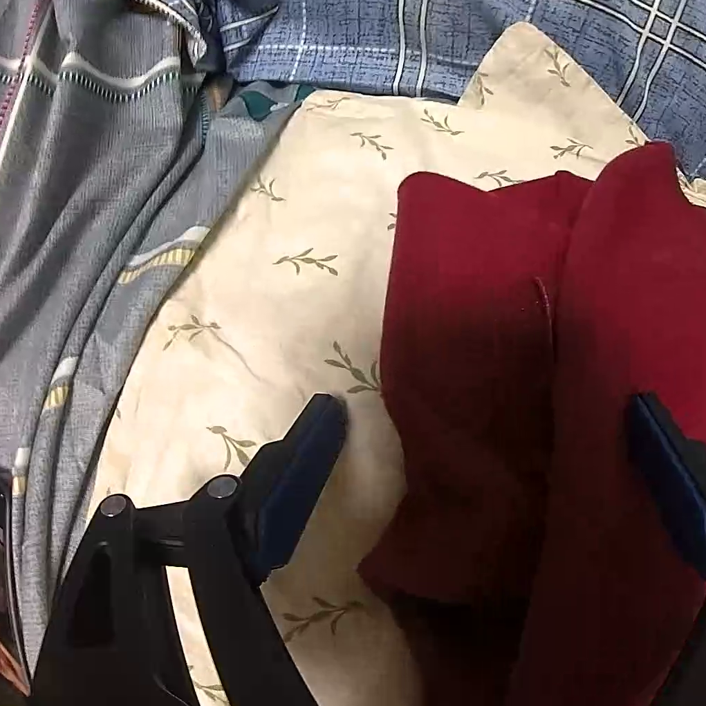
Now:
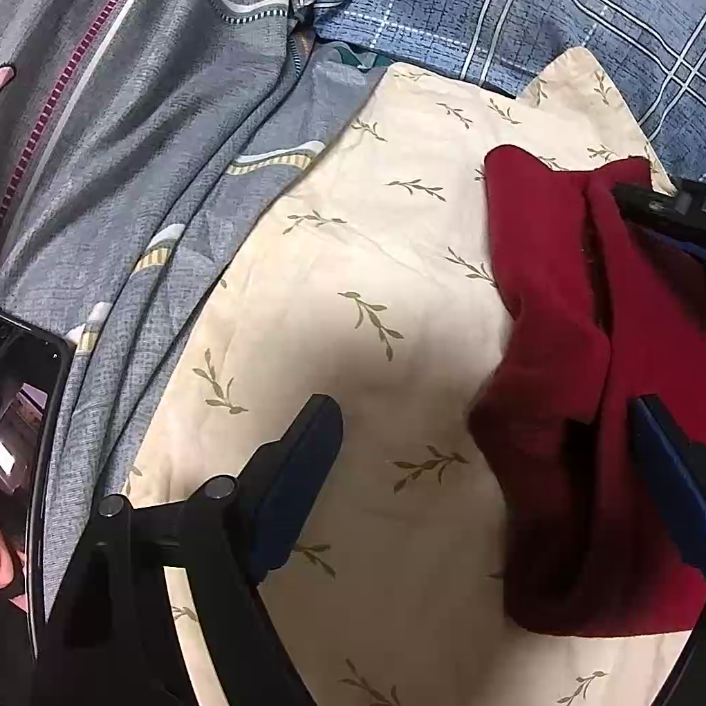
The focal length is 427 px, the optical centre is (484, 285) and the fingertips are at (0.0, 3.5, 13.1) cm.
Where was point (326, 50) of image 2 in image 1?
[235, 99]
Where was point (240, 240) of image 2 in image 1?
[127, 363]
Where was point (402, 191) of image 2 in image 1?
[289, 270]
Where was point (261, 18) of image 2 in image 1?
[153, 87]
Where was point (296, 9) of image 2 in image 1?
[194, 63]
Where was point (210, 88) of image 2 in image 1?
[103, 185]
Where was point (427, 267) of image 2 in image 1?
[299, 383]
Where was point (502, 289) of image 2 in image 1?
[390, 395]
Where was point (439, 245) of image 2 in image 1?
[321, 342]
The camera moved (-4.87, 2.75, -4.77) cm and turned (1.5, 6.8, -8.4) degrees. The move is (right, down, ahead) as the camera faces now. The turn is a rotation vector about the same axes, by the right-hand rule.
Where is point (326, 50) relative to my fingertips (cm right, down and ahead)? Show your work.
In image 1: (235, 99)
Lens distortion: too large to triangulate
Depth ~ 23.0 cm
Right of the camera ~ -10.1 cm
Down from the camera ~ -15.0 cm
From the fingertips = (right, down, depth) - fingertips = (-10.1, -15.0, 23.0) - (0.0, 3.5, 13.1) = (-10.1, -18.5, 9.9) cm
Would the fingertips close on that exact spot? no
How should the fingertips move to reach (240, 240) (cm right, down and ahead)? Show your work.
In image 1: (127, 363)
Lens distortion: too large to triangulate
Depth ~ 14.0 cm
Right of the camera ~ -9.1 cm
Down from the camera ~ -1.7 cm
From the fingertips = (right, down, depth) - fingertips = (-9.1, -1.7, 14.0) - (0.0, 3.5, 13.1) = (-9.1, -5.2, 0.9) cm
Would the fingertips close on that exact spot? no
